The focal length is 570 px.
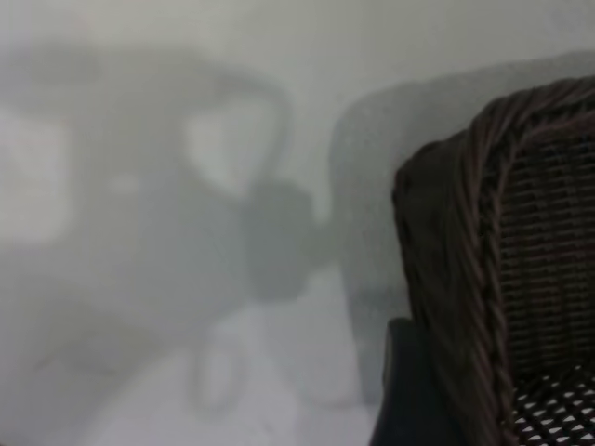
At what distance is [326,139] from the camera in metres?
0.280

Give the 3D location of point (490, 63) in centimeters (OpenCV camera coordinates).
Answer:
(9.9, -8.8, 30.4)

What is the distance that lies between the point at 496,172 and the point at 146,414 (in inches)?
7.38

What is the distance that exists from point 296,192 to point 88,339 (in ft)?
0.379

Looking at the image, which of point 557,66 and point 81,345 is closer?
point 81,345

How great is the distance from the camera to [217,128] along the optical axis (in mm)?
263

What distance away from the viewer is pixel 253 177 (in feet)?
0.887

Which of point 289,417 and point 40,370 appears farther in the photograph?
point 289,417

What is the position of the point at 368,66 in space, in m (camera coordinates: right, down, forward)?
(0.032, -0.081, 0.283)

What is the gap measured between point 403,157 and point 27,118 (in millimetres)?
175

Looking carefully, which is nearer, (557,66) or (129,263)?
(129,263)

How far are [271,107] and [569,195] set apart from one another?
0.174 m

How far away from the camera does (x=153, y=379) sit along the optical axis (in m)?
0.264

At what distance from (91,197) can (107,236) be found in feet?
0.060

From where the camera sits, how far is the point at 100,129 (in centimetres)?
24.8

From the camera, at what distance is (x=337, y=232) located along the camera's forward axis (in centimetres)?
28.6

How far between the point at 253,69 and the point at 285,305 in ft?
0.375

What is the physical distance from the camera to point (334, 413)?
29.6 cm

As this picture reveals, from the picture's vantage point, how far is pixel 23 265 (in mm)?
243

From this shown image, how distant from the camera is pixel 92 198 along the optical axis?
0.818 feet

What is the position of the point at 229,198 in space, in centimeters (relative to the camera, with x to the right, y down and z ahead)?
(-3.5, -1.5, 26.8)
